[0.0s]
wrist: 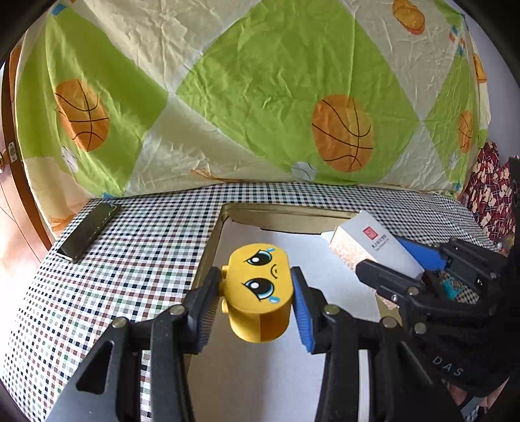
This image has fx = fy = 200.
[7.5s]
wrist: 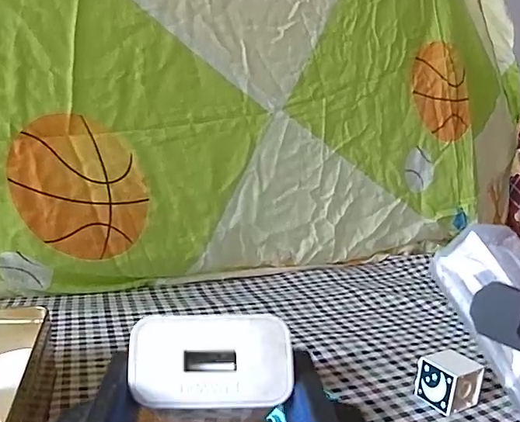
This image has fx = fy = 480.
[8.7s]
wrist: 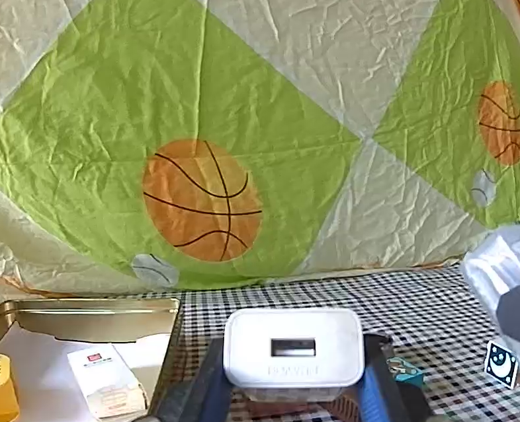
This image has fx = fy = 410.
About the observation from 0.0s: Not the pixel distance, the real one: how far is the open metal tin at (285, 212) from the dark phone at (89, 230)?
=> 13.5 inches
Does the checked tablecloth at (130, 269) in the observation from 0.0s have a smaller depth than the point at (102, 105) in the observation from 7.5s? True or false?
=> true
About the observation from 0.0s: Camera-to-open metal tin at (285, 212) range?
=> 10.7 inches
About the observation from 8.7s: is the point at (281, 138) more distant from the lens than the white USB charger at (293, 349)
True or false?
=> true
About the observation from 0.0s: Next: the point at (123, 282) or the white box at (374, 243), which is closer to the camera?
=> the white box at (374, 243)
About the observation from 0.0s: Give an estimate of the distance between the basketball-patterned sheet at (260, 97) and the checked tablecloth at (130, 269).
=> 12.8 inches
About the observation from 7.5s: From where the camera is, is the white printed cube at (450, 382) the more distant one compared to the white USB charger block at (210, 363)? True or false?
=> true
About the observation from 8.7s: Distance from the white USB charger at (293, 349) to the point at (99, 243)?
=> 17.7 inches
